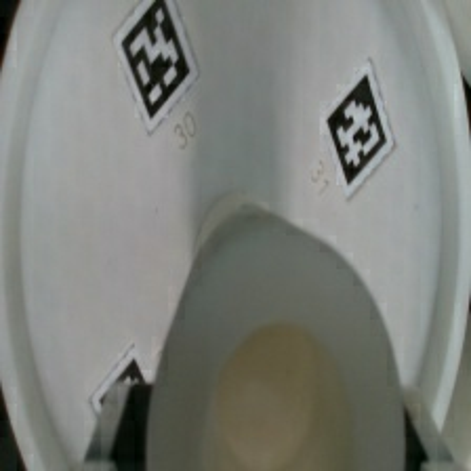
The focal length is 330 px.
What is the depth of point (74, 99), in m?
0.135
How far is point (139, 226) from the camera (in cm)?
14.4
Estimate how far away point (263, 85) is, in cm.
14.1
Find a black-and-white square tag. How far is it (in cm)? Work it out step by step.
Pixel: (158, 62)
Endpoints: (126, 73), (190, 52)
Size in pixels = sqrt((190 - 126)^2 + (73 - 52)^2) = 67 px
Actual size ≈ 2.6 cm
Depth = focal length * actual size / size in pixels = 330 * 2.6 / 67 = 12.8 cm
